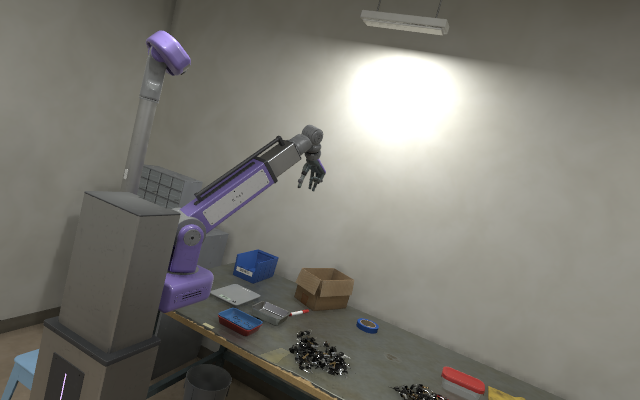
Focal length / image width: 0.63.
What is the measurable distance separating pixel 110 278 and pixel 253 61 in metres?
1.924

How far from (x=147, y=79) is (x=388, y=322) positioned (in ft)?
5.653

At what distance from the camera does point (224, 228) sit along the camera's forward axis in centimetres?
273.7

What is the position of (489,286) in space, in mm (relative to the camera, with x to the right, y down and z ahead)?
(855, 436, 2060)

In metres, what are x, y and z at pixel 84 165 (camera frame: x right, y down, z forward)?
(-1.536, -0.225, 2.664)

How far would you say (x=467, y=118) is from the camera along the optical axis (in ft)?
6.913

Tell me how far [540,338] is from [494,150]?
3.078 feet

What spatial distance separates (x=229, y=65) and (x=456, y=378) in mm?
2261

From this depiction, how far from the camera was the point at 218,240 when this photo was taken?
2626mm

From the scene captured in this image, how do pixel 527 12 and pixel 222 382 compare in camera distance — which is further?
pixel 222 382

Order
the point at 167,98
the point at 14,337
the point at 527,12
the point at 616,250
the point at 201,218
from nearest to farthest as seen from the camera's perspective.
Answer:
the point at 201,218
the point at 616,250
the point at 527,12
the point at 14,337
the point at 167,98

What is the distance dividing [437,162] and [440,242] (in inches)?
16.70

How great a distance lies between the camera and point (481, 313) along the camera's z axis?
207.5cm

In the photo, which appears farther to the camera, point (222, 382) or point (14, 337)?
point (14, 337)

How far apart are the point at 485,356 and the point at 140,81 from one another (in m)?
2.758

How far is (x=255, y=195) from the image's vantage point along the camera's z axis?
1.436 metres

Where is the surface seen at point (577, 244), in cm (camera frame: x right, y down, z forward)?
(120.1, 20.8, 190.5)

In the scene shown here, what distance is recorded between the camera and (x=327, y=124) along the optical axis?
7.975 feet

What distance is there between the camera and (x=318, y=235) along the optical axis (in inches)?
96.52

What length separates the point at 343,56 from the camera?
2.391 metres

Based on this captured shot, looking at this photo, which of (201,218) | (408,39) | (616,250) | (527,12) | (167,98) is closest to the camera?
(201,218)

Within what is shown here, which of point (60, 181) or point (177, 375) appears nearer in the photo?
point (177, 375)

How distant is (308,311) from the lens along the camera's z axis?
206.0 centimetres
